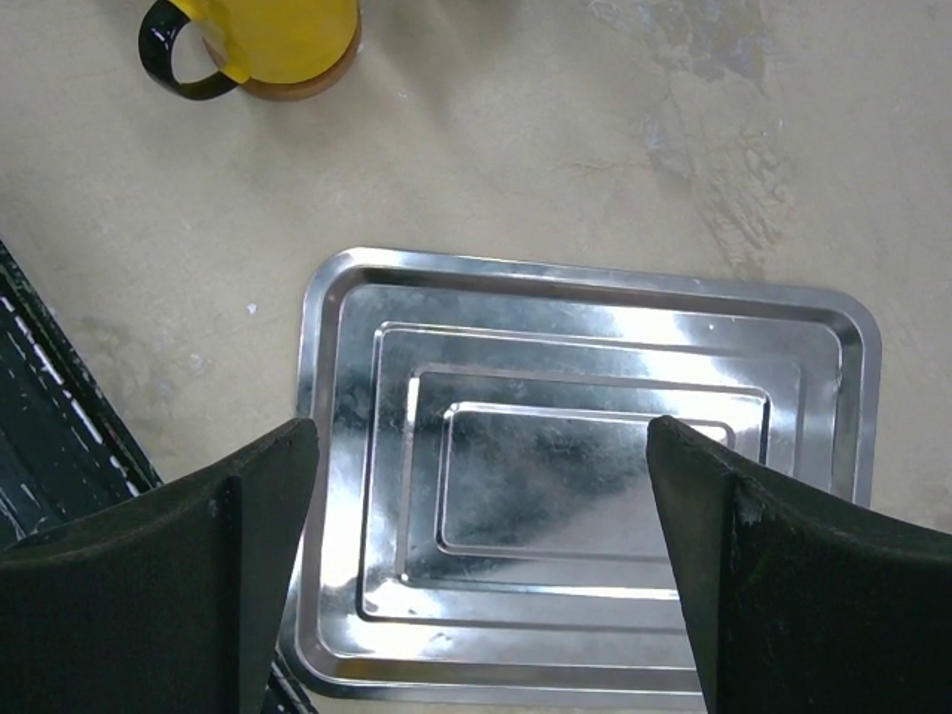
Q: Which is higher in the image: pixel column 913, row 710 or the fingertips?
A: The fingertips.
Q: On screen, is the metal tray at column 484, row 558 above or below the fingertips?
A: Below.
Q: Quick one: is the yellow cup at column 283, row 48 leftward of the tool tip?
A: Yes.
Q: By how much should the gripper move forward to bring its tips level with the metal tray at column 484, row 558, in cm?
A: ~4.7 centimeters.
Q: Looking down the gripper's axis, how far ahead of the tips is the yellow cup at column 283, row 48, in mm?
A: ~221 millimeters.
